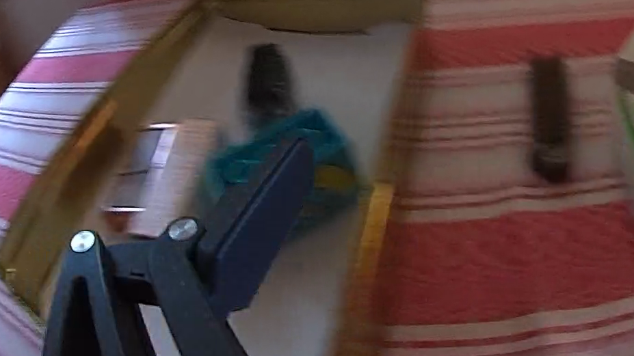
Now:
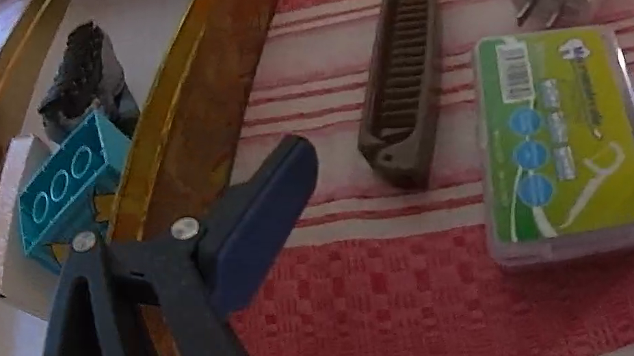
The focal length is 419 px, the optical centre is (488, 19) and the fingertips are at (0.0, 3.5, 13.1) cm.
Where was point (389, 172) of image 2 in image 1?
[550, 169]
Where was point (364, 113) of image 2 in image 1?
[526, 135]
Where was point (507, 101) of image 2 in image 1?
out of view
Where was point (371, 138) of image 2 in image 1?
[542, 145]
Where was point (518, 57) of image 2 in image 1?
out of view
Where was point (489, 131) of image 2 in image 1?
[631, 143]
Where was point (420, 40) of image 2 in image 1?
[560, 94]
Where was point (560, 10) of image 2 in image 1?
out of view
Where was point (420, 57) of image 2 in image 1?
[561, 104]
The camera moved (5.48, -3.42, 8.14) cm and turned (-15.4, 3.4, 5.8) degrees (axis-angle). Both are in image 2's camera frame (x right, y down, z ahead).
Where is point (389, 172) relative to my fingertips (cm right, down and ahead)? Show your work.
Match in image 1: (550, 169)
Lens distortion: too large to triangulate
Estimated depth ≈ 12.7 cm
Right of the camera ≈ -3.2 cm
Down from the camera ≈ 5.0 cm
From the fingertips = (right, down, depth) − fingertips = (-3.2, 5.0, 12.7) − (0.0, 3.5, 13.1) = (-3.2, 1.5, -0.4) cm
Between the fingers? maybe
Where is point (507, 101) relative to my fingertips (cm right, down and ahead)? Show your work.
Match in image 1: out of view, so can't triangulate
Estimated depth ≈ 12.5 cm
Right of the camera = (x − centre x) × depth ÷ focal length = (507 − 488) × 12.5 ÷ 419 = 0.6 cm
Down from the camera = (y − centre y) × depth ÷ focal length = (101 − 19) × 12.5 ÷ 419 = 2.4 cm
From the fingertips = (right, down, depth) − fingertips = (0.6, 2.4, 12.5) − (0.0, 3.5, 13.1) = (0.6, -1.1, -0.6) cm
Between the fingers? maybe
